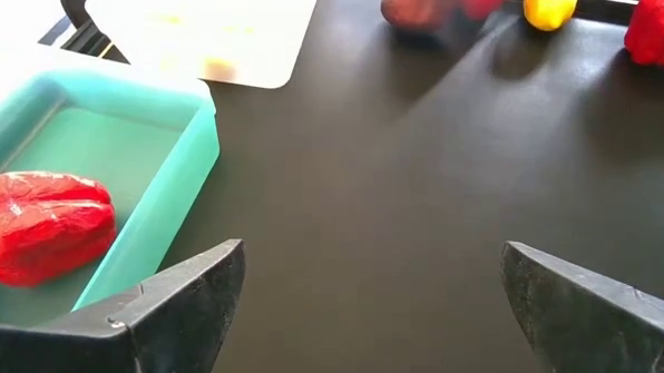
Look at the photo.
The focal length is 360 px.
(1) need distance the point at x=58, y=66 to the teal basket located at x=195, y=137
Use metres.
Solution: 0.152m
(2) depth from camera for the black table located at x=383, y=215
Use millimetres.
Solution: 291mm
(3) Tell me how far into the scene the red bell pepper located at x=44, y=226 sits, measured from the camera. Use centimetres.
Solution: 23.6cm
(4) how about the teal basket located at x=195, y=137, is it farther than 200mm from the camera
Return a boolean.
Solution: true
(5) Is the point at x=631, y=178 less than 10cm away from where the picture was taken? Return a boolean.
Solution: false
